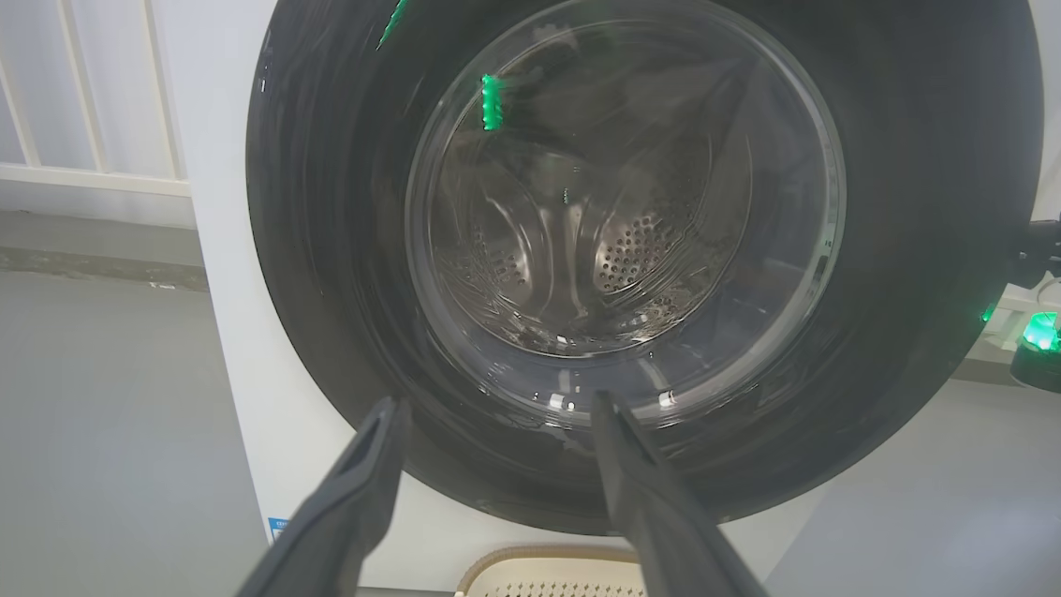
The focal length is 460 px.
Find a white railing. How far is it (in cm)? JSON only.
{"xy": [51, 174], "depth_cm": 105.5}
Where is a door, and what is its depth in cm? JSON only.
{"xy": [335, 233], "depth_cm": 30.8}
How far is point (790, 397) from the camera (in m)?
0.356
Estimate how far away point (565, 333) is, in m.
0.416
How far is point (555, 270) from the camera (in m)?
0.391
